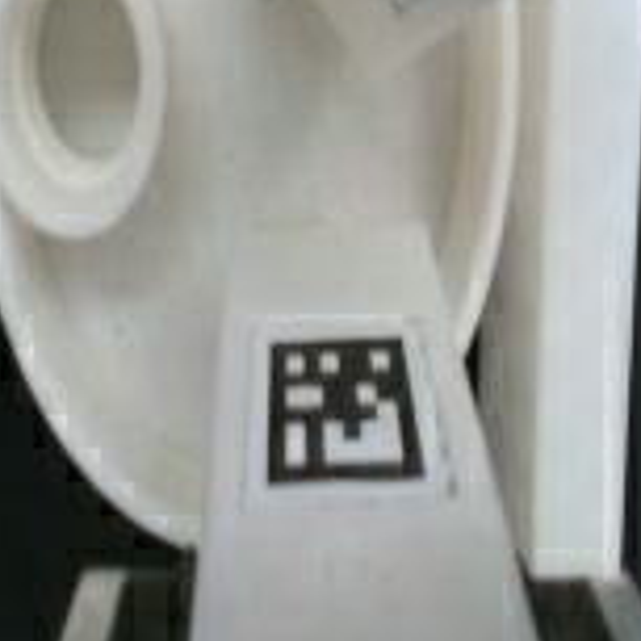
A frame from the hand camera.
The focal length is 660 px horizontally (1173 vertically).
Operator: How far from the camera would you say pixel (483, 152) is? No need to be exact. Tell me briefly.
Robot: About 14 centimetres.
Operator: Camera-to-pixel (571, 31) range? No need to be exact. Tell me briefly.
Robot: I'd say 13 centimetres.
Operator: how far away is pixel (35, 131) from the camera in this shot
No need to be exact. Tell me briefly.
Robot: Roughly 14 centimetres from the viewpoint.
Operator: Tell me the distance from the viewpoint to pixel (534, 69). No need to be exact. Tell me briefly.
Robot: The depth is 13 centimetres.
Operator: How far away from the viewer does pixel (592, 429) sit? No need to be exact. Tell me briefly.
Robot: I'd estimate 14 centimetres.
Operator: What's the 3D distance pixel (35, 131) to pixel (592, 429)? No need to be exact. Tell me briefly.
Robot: The distance is about 12 centimetres.
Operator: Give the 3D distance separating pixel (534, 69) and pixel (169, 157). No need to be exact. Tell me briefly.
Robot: approx 8 centimetres
